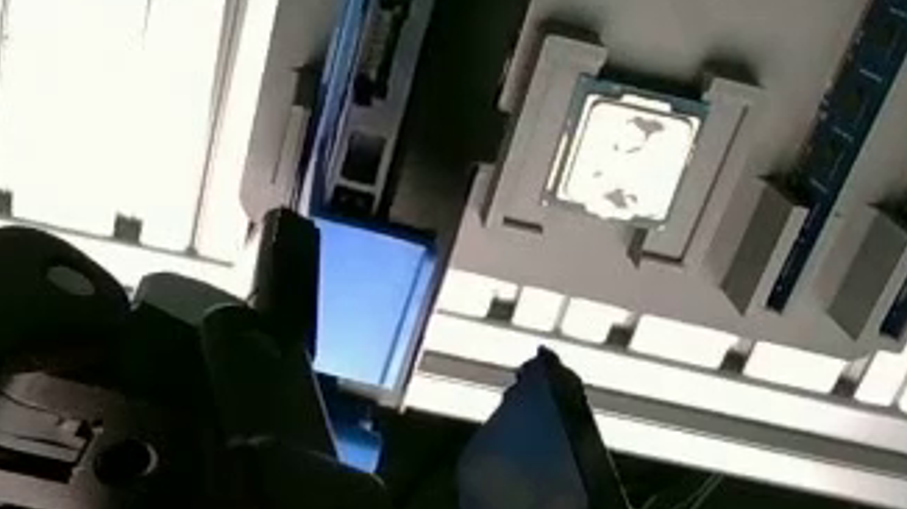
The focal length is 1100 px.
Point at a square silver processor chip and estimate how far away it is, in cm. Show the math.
Position in the image: (624, 148)
Endpoints: (603, 218), (644, 94)
Size in the image = sqrt((644 - 603)^2 + (218 - 94)^2) = 131 px
Physical size: about 3.5 cm
Depth = focal length * physical size / size in the image = 1100 * 3.5 / 131 = 29.4 cm
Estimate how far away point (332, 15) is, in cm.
30.0
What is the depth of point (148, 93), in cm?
31.8
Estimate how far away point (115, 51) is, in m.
0.31
